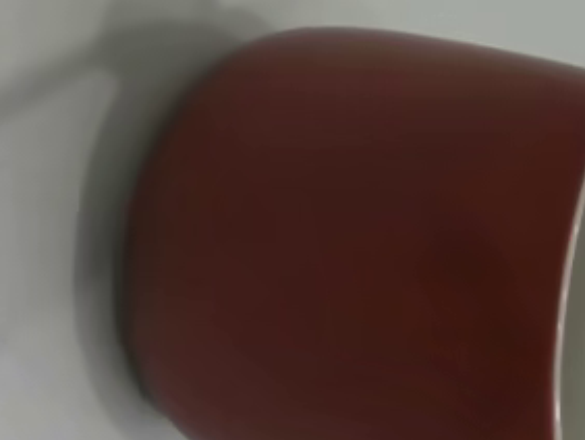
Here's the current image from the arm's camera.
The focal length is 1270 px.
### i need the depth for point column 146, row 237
I'd estimate 23.8 centimeters.

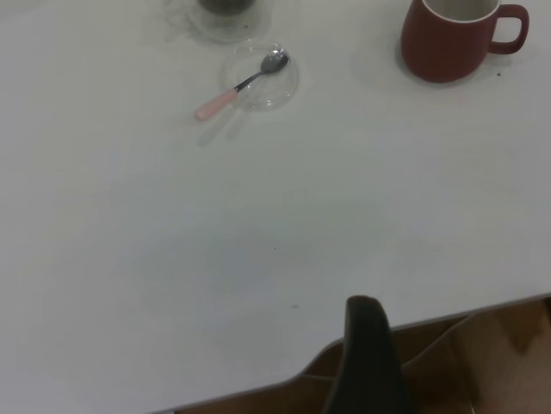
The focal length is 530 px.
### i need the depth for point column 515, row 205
I'd estimate 51.8 centimeters.

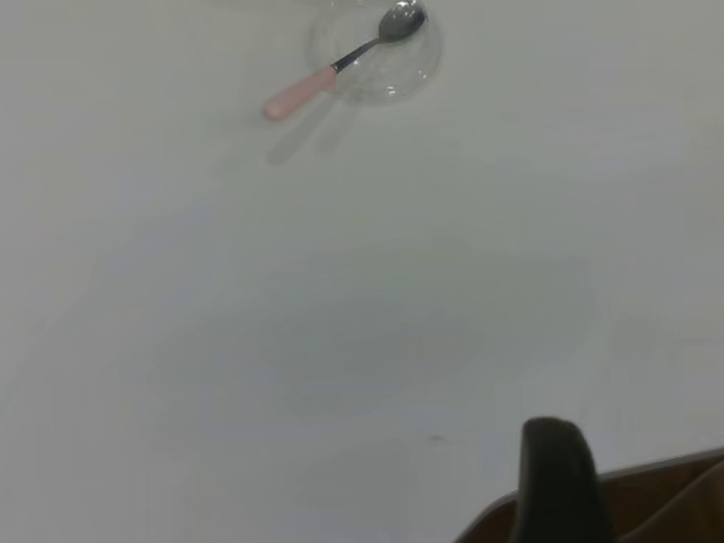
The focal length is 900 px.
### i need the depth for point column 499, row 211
I'd estimate 53.5 centimeters.

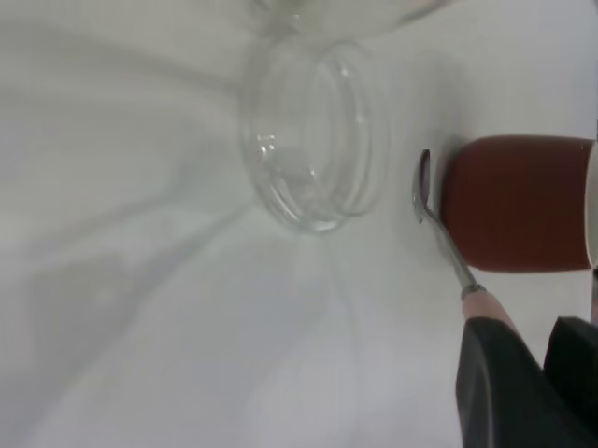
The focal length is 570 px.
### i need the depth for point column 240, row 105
I'd estimate 23.2 centimeters.

